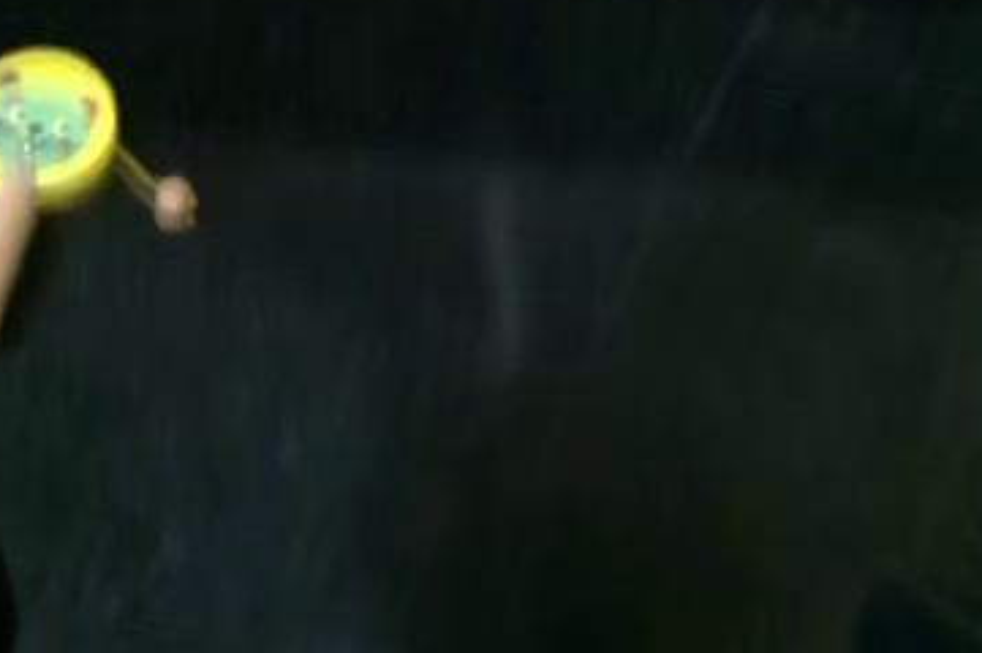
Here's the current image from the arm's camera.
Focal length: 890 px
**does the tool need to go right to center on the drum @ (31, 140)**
no

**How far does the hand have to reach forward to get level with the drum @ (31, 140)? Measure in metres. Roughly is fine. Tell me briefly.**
Looking down the gripper's axis, the fingertips are behind the drum @ (31, 140) by 0.20 m.

